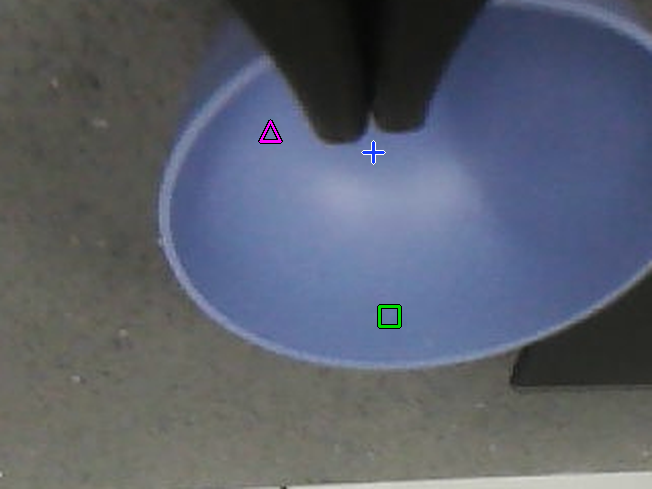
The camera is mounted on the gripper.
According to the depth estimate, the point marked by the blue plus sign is 13.4 in from the camera.
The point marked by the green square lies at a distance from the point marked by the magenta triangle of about 2.8 in.
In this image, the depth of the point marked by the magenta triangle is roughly 12.4 in.
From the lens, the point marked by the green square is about 13.1 in away.
